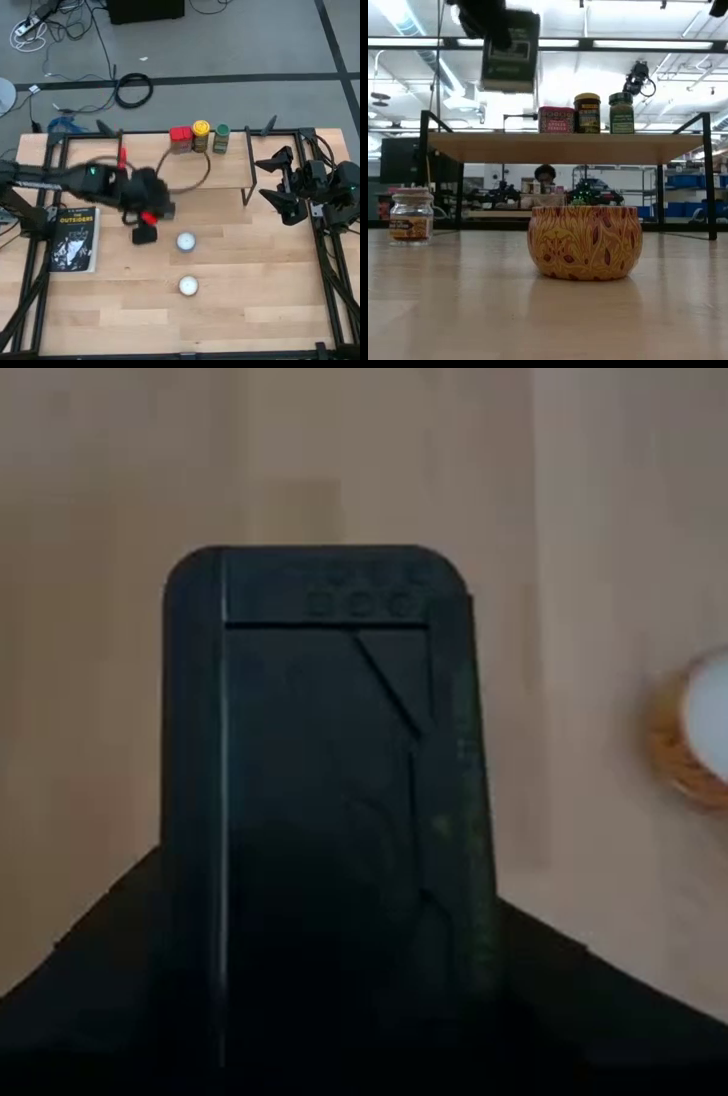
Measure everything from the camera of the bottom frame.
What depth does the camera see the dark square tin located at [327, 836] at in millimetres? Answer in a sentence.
From the viewpoint of this photo, the dark square tin located at [327, 836] is 73 mm away.
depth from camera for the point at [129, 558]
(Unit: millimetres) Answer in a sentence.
Relative to the camera, the point at [129, 558] sits at a depth of 340 mm.
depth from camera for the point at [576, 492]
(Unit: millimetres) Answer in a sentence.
The camera is separated from the point at [576, 492] by 359 mm.
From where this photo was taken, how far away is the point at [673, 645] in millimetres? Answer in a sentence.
Measured from the camera, the point at [673, 645] is 348 mm away.
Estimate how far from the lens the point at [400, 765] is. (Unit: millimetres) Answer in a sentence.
In this image, the depth of the point at [400, 765] is roughly 76 mm.
